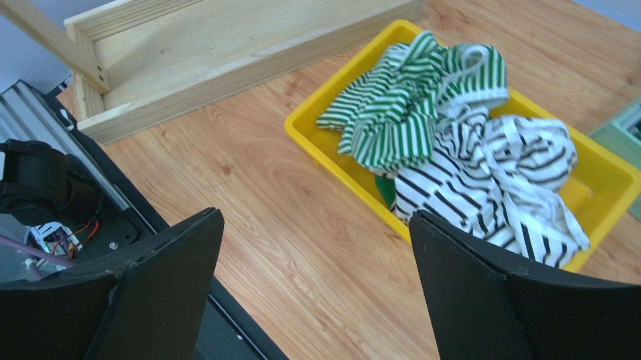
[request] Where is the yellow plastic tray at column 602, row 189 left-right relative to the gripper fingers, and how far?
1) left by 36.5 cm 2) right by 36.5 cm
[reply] 2)
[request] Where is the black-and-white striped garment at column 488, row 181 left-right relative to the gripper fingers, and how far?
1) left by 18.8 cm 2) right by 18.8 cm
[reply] 2)
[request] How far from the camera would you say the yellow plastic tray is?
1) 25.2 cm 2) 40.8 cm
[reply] 2)
